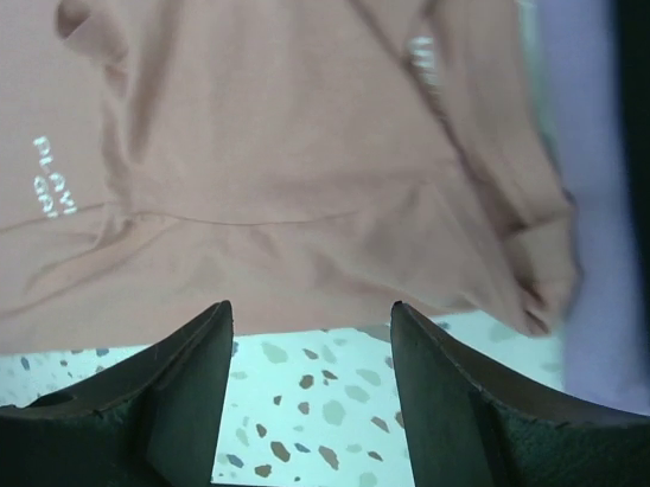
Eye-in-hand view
Question: the surface at (529, 437) or the surface at (10, 14) nearer to camera
Answer: The surface at (529, 437).

Question: For this image, determine the depth of the surface at (511, 301). Give it in centimeters.
Answer: 21.2 cm.

Question: what is distance of the surface at (163, 329) to the camera
Give it in centimeters.
Answer: 34.6 cm.

Question: Need the farther of the surface at (585, 217) and the surface at (414, 232) from the camera.
Answer: The surface at (414, 232).

Question: Please give distance of the surface at (529, 437) from the surface at (414, 232). Give it in centimeters.
Answer: 19.6 cm.

Question: how far the surface at (163, 329) from the surface at (511, 301)
Give it in centimeters.
Answer: 24.9 cm.

Question: Between the surface at (10, 14) and the surface at (354, 85), what's the distance in centimeters?
Answer: 23.9 cm.

Question: Looking at this photo, what's the depth of the surface at (354, 85) in centimeters?
Answer: 23.1 cm.

